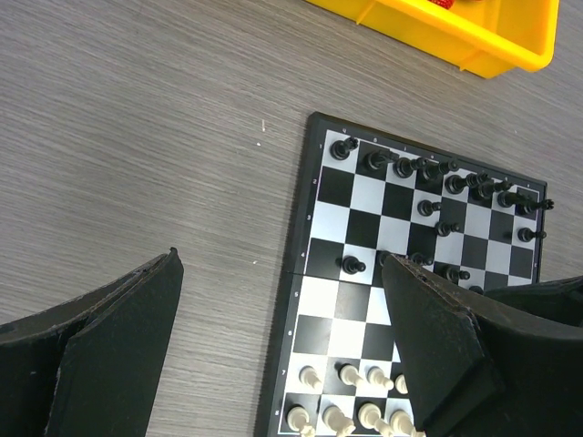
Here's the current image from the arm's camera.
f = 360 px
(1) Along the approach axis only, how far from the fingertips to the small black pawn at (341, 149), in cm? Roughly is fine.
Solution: 16 centimeters
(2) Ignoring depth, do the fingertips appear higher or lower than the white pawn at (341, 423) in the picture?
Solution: higher
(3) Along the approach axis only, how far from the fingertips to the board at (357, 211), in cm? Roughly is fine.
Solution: 12 centimeters
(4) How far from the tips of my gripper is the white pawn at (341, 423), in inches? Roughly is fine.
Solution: 8 inches
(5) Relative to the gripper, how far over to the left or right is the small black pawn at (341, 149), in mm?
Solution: 46 millimeters right
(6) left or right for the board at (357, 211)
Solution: right
